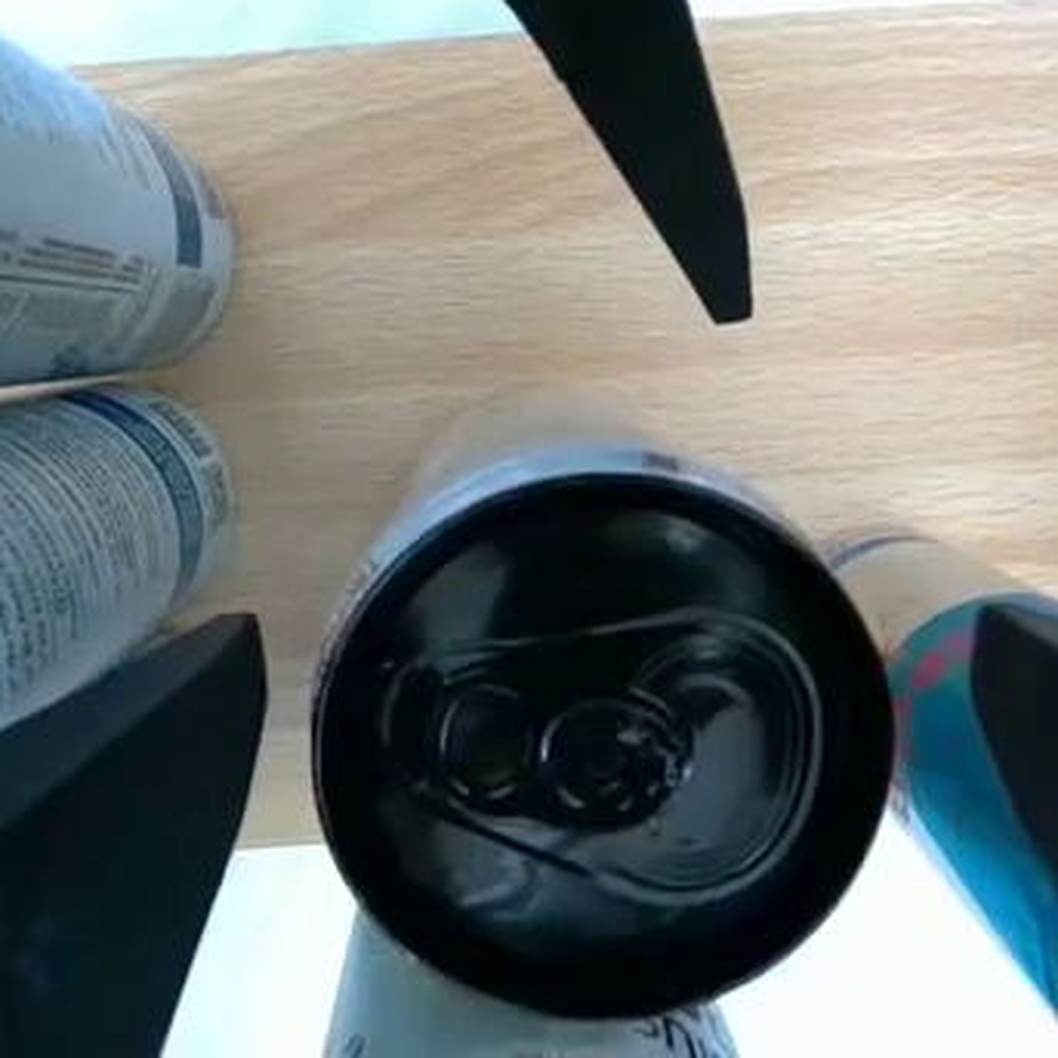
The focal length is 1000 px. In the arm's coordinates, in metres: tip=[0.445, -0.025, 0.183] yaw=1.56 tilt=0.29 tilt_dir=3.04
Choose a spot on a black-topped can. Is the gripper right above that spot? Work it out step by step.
Black-topped can: pixel (593, 717)
Spot straight below the gripper: (613, 676)
Gap right in the picture ≈ -0.004 m
Gap up in the picture ≈ 0.000 m
Picture right, in the arm's axes = (cos(yaw), sin(yaw)) = (cos(1.56), sin(1.56)) = (0.011, 1.000)
Picture up, in the arm's axes = (-sin(yaw), cos(yaw)) = (-1.000, 0.011)
Move = gap right · picture right + gap up · picture up = -0.004 · (0.011, 1.000) + 0.000 · (-1.000, 0.011) = (0.000, -0.004) m
Goal = tip + move = (0.445, -0.025) + (0.000, -0.004) = (0.445, -0.029) m
Distance to move = √(0.000² + (-0.004)²) = 0.004 m
Lined up (within 0.02 m)? 0.004 < 0.02, so yes
